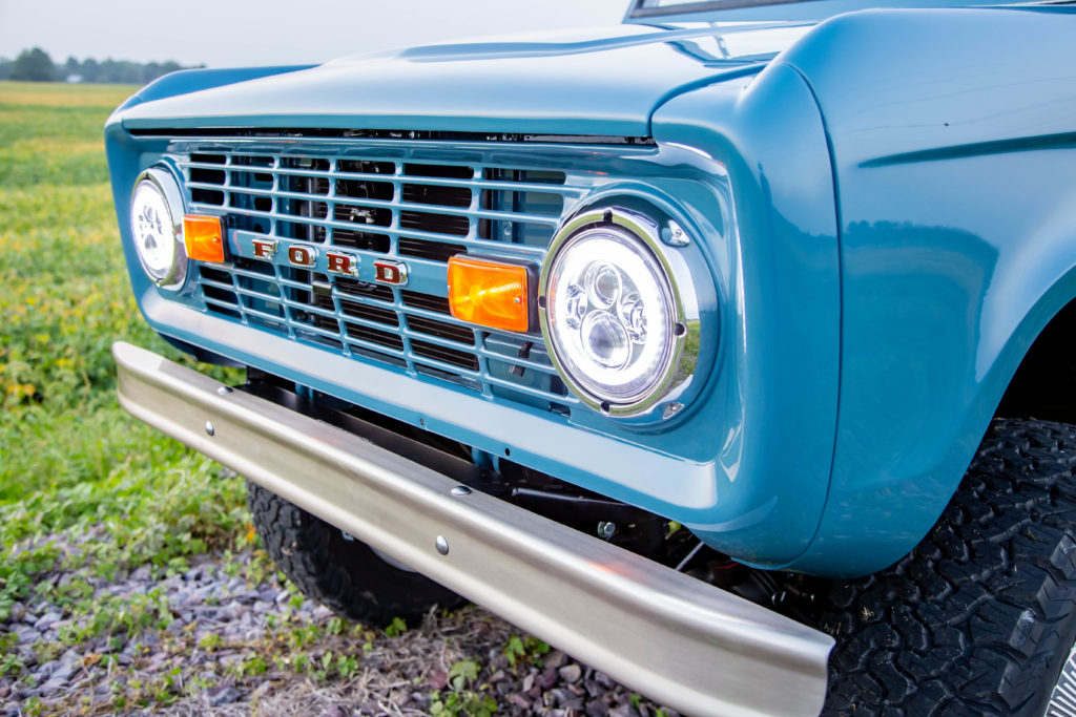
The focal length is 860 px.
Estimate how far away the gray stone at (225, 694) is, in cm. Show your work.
Edge pixels: (205, 699), (240, 691)
Actual size ≈ 9.2 cm
Size in pixels = √((240 - 205)² + (699 - 691)²) = 36 px
Depth = focal length × actual size / size in pixels = 860 × 9.2 / 36 = 219.8 cm
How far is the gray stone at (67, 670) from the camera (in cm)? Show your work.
Edge pixels: (50, 679), (79, 661)
Actual size ≈ 9.1 cm
Size in pixels = √((79 - 50)² + (679 - 661)²) = 34 px
Depth = focal length × actual size / size in pixels = 860 × 9.1 / 34 = 230.2 cm
